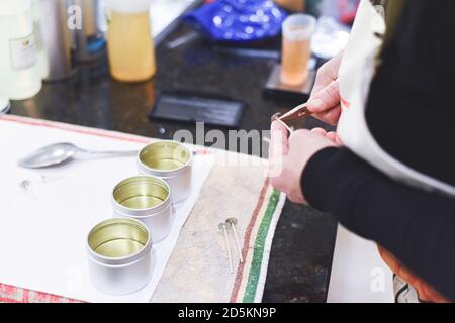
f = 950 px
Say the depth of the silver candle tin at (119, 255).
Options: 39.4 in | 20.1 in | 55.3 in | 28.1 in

39.4 in

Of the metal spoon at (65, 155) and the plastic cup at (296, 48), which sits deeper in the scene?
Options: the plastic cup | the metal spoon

the plastic cup

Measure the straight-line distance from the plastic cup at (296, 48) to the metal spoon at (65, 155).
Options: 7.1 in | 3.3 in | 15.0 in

15.0 in

